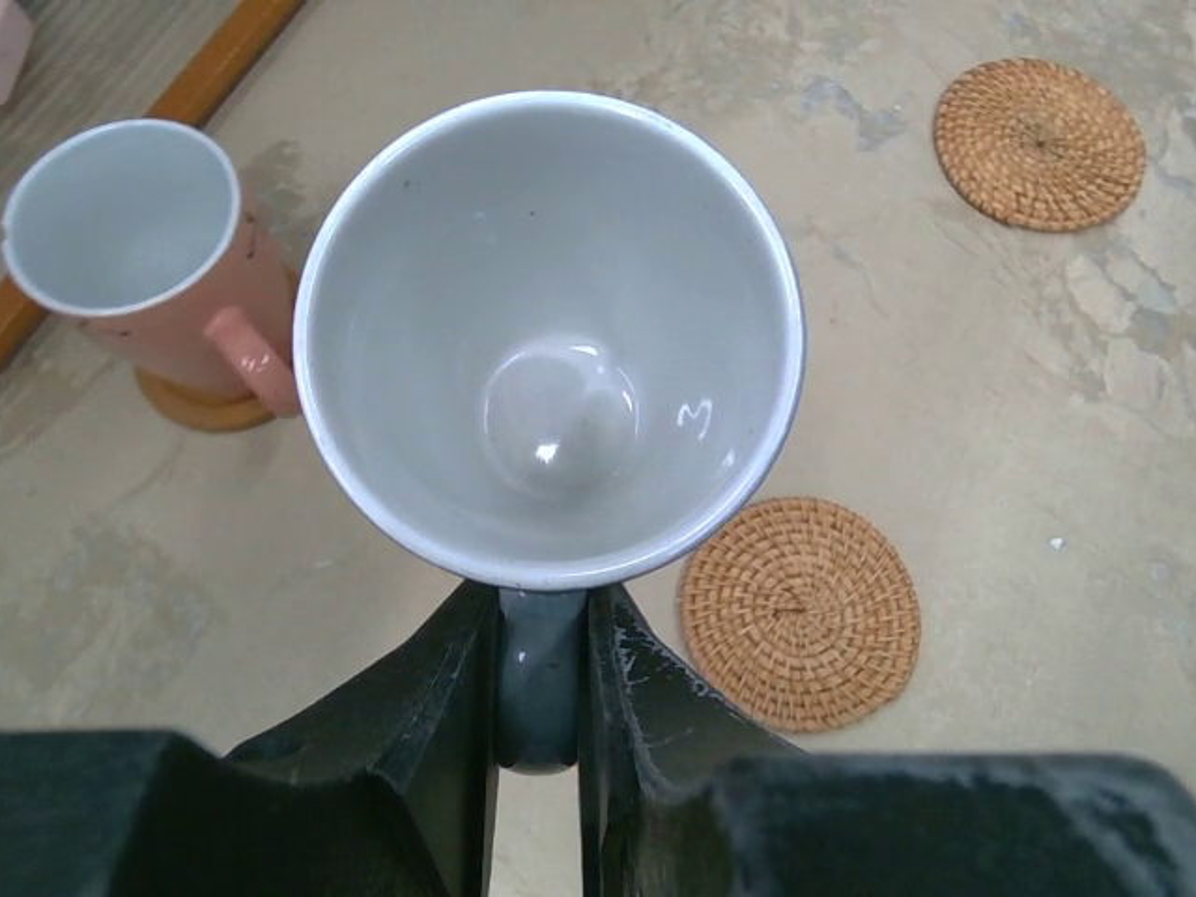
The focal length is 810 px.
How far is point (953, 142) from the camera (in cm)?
41.1
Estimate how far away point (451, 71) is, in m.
0.432
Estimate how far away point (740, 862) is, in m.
0.030
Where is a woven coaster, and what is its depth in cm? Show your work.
Position in the image: (1034, 131)
Edge pixels: (934, 121), (1143, 169)
Size in pixels = √((1143 − 934)² + (169 − 121)²) = 214 px
Physical size ≈ 10.8 cm
Depth = focal length × physical size / size in pixels = 810 × 10.8 / 214 = 40.9 cm
